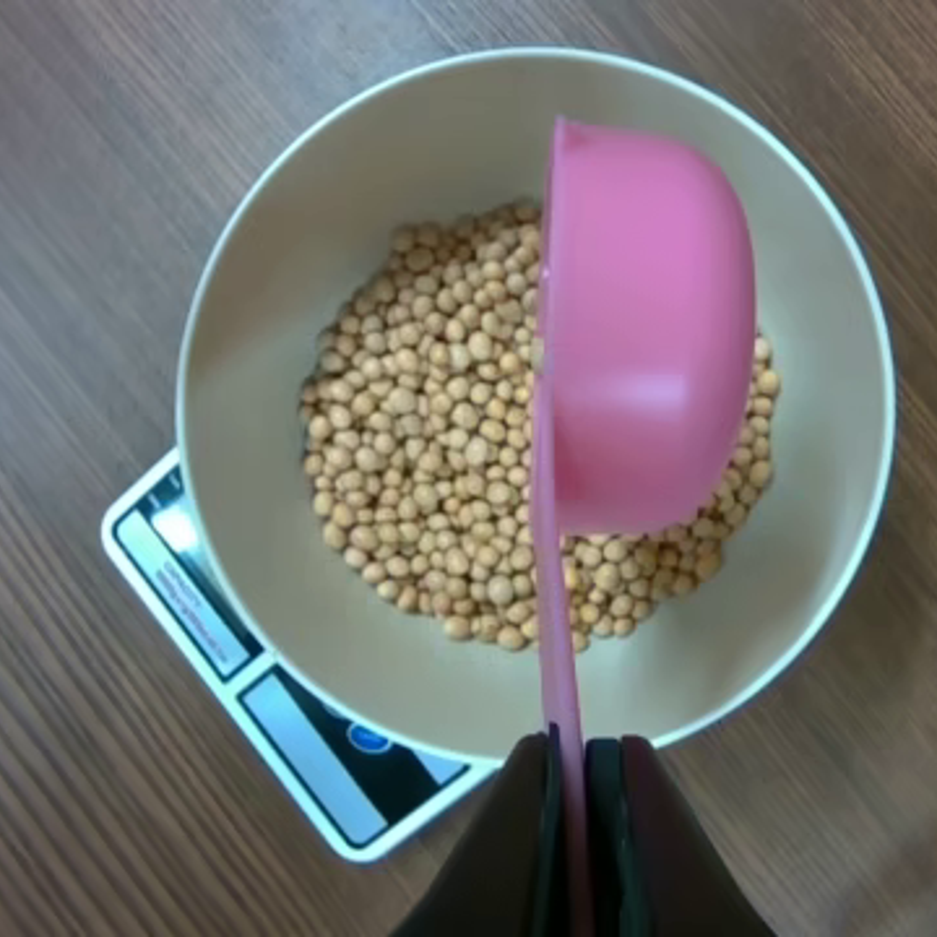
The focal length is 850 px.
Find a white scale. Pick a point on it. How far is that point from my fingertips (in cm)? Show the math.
Where the fingertips would meet: at (585, 777), depth ≈ 9.5 cm
White scale: at (368, 784), depth ≈ 28.1 cm
Ahead = object depth - fingertip depth = 28.1 - 9.5 = 18.6 cm
Right of the fingertips ≈ -7.3 cm
Down from the fingertips ≈ 7.1 cm
Total distance = sqrt(ahead^2 + right^2 + down^2) = sqrt(18.6^2 + (-7.3)^2 + 7.1^2) = 21.2 cm
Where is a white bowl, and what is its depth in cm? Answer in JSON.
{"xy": [425, 152], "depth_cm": 22.0}
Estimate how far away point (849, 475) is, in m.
0.202
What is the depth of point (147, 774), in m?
0.303
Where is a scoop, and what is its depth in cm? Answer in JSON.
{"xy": [644, 274], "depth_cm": 11.9}
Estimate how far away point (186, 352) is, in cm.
19.8
